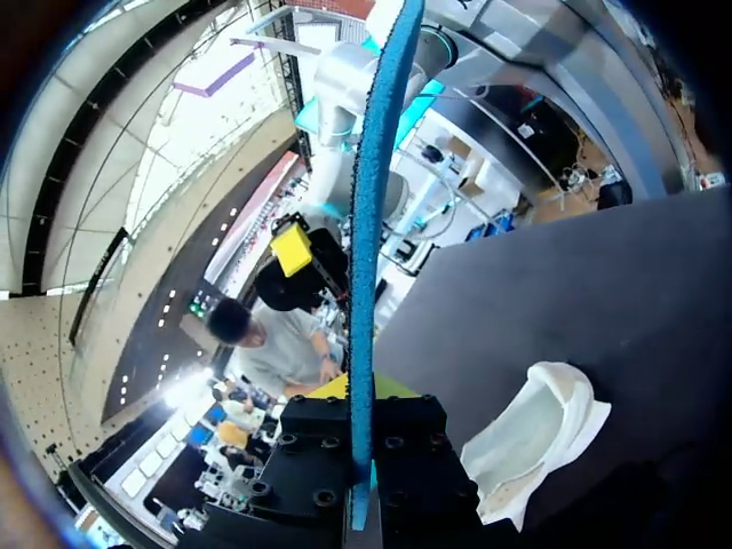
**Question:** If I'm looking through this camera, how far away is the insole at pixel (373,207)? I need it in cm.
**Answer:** about 5.4 centimetres

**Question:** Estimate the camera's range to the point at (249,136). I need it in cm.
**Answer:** about 479.5 centimetres

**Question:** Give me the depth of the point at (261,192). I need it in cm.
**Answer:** about 606.9 centimetres

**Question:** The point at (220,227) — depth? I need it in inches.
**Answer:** about 228.8 inches

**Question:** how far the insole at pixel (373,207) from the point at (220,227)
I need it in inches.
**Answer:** about 282.6 inches

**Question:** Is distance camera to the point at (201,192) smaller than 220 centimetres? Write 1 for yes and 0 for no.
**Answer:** 0

